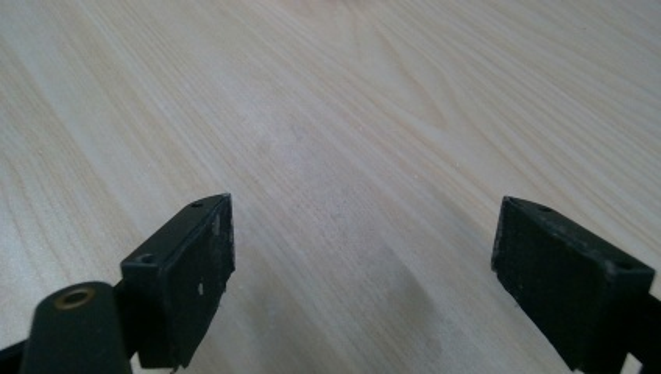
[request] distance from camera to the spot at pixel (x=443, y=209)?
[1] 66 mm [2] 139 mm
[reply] [2]
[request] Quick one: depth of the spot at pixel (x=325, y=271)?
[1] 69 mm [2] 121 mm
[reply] [2]
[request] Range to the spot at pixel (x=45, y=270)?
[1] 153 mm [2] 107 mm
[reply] [2]
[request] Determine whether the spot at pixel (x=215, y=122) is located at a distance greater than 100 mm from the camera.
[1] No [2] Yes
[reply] [2]
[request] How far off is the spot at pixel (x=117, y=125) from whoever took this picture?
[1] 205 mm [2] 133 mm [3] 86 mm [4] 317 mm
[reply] [2]
